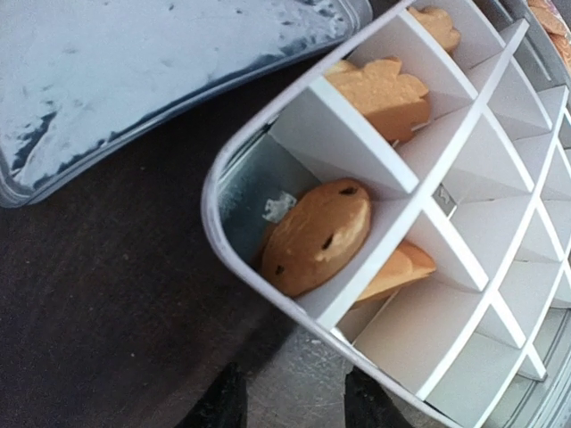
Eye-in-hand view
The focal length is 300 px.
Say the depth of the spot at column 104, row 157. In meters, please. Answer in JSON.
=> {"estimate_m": 0.099}
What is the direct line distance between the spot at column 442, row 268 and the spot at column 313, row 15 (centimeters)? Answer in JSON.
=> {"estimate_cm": 12.5}
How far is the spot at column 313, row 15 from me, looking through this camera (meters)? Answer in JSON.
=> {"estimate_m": 0.120}
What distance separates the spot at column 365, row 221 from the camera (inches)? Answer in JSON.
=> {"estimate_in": 3.2}
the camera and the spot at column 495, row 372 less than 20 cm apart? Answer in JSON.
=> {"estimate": true}
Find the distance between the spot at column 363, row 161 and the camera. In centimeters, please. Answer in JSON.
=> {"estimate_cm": 8.3}
